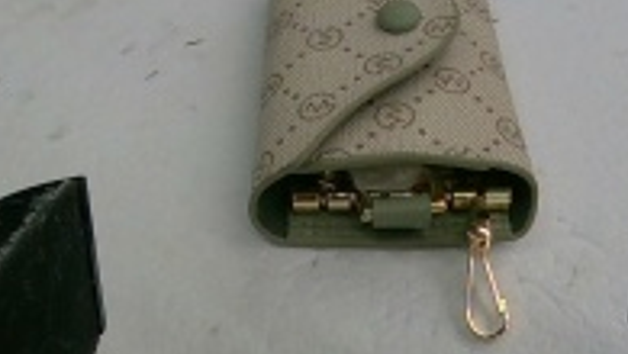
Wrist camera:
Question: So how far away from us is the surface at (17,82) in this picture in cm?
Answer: 20 cm

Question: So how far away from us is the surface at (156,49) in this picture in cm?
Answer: 21 cm

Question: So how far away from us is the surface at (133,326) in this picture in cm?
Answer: 14 cm

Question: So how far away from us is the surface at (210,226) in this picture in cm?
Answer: 16 cm

